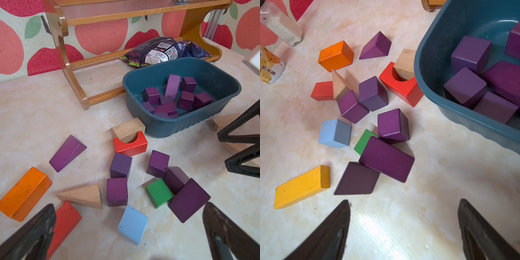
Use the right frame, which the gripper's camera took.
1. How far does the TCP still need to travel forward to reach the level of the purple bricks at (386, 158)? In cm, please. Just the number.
6.5
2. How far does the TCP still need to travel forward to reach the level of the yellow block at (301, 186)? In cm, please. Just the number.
8.3
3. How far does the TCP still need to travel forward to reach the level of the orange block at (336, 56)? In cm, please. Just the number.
22.5
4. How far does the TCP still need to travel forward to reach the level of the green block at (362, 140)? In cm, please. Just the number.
10.1
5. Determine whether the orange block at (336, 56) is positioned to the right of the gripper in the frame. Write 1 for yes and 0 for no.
0
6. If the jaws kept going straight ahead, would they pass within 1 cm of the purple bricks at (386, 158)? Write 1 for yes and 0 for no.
0
